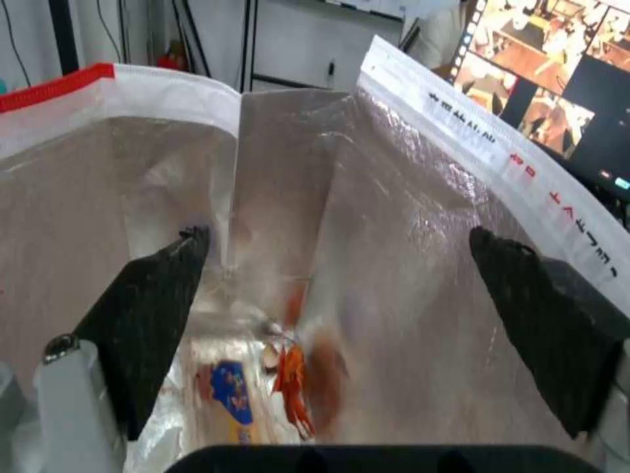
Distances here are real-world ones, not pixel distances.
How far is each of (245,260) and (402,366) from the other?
0.202 m

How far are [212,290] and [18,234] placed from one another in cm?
20.3

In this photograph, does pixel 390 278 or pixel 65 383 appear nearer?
pixel 65 383

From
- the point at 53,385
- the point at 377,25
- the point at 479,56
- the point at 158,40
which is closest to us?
the point at 53,385

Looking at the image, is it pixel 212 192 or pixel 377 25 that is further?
pixel 377 25

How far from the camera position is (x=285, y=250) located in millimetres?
398

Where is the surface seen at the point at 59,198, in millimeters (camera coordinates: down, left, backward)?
(-22, 187, -234)

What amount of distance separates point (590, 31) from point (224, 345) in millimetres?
1147

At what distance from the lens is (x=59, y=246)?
0.243 m

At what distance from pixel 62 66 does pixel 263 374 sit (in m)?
1.215

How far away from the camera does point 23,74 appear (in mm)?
939

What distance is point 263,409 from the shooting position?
1.285 feet

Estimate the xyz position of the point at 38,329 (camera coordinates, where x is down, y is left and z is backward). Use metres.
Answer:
(0.052, 0.206, -0.237)

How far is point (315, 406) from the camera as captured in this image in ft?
1.318

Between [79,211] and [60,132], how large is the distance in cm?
5.3

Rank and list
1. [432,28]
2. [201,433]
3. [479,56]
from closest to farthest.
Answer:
[201,433], [479,56], [432,28]

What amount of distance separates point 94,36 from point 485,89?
1595 millimetres

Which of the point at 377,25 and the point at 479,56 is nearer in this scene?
the point at 479,56

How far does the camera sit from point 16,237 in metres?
0.212

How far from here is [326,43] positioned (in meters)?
2.794

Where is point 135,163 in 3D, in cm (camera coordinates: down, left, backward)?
(-4.8, 15.5, -27.6)

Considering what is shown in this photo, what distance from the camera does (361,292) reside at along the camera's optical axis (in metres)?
0.346

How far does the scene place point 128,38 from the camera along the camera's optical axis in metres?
1.639
